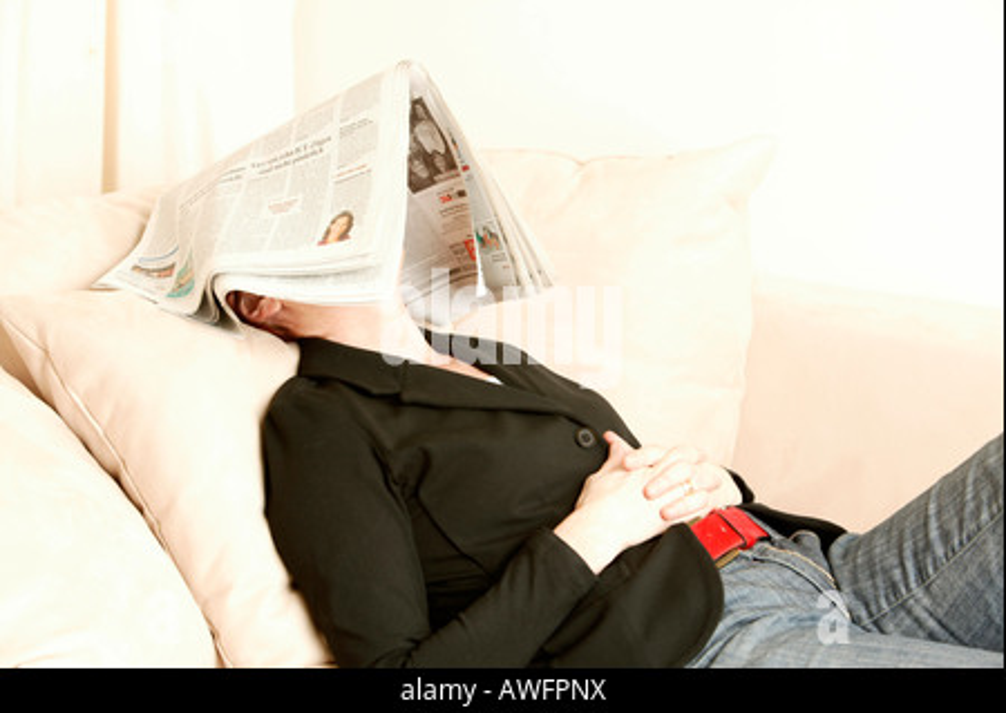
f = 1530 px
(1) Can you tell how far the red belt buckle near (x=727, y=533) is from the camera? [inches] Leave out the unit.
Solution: 63.9
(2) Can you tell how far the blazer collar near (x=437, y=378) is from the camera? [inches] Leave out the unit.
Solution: 63.8
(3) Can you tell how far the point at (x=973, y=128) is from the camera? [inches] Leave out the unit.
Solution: 82.2
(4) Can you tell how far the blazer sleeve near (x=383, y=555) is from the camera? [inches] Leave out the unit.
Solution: 56.9
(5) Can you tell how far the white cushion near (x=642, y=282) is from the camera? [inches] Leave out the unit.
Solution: 75.8
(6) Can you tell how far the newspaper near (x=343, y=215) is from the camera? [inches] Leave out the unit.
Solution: 59.0
